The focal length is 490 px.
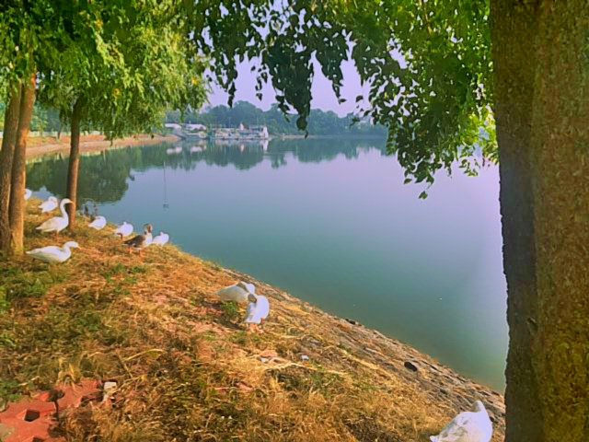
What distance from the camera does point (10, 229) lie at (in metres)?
6.12

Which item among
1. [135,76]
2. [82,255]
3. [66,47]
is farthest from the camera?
[82,255]

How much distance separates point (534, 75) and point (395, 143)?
1509mm

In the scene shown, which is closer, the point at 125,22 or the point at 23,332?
the point at 125,22

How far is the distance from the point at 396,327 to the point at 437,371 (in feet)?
8.06

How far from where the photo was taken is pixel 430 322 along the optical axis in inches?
392

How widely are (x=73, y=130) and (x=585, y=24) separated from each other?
25.9ft

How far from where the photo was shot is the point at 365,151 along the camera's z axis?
5944cm

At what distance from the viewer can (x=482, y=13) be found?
2.72 meters

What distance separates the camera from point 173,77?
22.8 ft

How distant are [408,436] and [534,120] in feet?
9.24

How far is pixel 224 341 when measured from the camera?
15.2 ft

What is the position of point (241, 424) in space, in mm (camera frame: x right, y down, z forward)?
(-344, 1324, 3189)

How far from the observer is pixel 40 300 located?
4902 millimetres

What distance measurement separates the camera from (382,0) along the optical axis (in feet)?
9.37

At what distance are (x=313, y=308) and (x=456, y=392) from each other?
145 inches

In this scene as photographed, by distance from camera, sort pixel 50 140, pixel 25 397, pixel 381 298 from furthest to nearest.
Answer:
pixel 50 140
pixel 381 298
pixel 25 397

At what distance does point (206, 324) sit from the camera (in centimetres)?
506

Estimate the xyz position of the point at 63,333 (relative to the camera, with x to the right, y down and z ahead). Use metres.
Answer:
(-1.98, 0.96, 4.20)

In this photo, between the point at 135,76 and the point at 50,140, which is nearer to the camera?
the point at 135,76

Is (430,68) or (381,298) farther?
(381,298)

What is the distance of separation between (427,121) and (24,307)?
164 inches

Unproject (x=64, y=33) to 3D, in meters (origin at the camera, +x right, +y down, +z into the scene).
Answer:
(-1.46, -1.19, 3.11)
